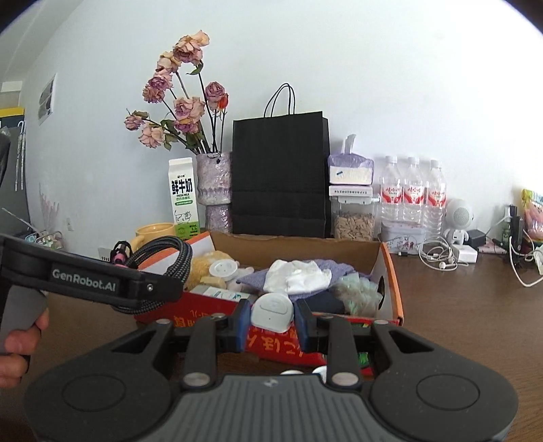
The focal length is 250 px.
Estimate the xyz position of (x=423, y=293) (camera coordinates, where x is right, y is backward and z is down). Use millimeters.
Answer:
(249, -357, 79)

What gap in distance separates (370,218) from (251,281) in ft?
1.24

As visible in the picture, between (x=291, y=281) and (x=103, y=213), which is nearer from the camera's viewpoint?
(x=291, y=281)

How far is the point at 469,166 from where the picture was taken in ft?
1.70

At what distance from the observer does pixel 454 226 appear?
0.54 m

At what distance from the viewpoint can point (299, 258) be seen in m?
0.44

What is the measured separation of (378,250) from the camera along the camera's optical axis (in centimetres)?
39.1

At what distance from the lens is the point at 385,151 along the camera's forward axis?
0.60 meters

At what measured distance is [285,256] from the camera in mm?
450

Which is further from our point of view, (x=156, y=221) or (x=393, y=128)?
(x=156, y=221)

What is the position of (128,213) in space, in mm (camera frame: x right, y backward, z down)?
(-648, -1003, -146)

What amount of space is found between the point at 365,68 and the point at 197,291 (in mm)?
697

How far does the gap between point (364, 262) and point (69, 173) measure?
166.2cm

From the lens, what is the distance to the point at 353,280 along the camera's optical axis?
288 mm

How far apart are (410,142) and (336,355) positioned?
68.5cm

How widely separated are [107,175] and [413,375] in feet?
4.34

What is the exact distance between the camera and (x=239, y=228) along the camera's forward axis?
2.294 feet

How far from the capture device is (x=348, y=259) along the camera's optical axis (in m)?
0.41

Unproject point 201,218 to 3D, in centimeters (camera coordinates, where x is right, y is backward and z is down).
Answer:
(-22.4, -77.8, -8.6)

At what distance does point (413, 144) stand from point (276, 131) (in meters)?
0.37

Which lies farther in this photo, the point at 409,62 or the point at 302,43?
the point at 302,43

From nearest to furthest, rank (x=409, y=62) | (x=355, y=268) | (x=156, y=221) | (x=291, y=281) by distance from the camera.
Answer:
(x=291, y=281) → (x=355, y=268) → (x=409, y=62) → (x=156, y=221)

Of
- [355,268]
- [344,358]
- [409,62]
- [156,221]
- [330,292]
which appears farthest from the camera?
[156,221]
